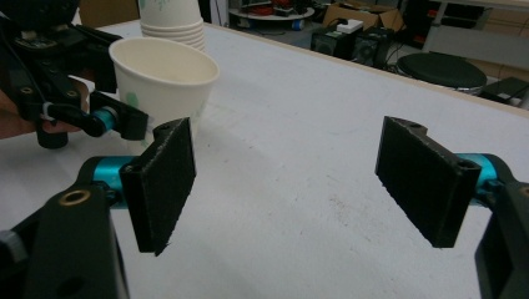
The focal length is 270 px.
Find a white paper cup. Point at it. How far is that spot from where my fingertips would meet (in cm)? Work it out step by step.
Where the fingertips would meet: at (285, 165), depth ≈ 11.2 cm
White paper cup: at (162, 13), depth ≈ 28.5 cm
Forward = object depth - fingertip depth = 28.5 - 11.2 = 17.3 cm
Right of the fingertips ≈ -11.6 cm
Down from the fingertips ≈ -15.1 cm
Total distance = sqrt(forward^2 + right^2 + down^2) = sqrt(17.3^2 + (-11.6)^2 + (-15.1)^2) = 25.7 cm
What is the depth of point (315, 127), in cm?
31.7
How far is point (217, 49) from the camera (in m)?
0.51
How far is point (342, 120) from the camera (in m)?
0.33
